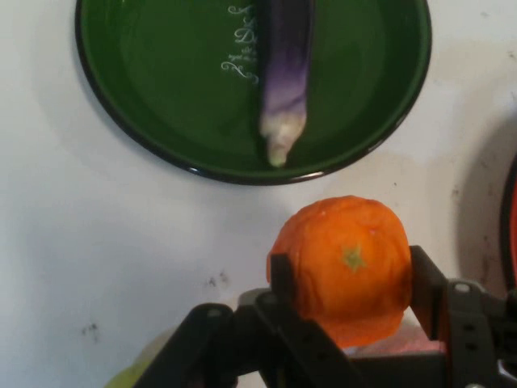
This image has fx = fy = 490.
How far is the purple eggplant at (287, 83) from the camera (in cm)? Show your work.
True span ≈ 2.8 cm
Opposite edges: (262, 82), (307, 84)
Span in the image = √((307 - 262)² + (84 - 82)²) = 45 px
Distance = focal length · true span / span in the image = 490 · 2.8 / 45 = 30.5 cm
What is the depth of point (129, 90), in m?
0.306
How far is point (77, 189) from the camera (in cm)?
29.7
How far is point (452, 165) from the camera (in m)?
0.321
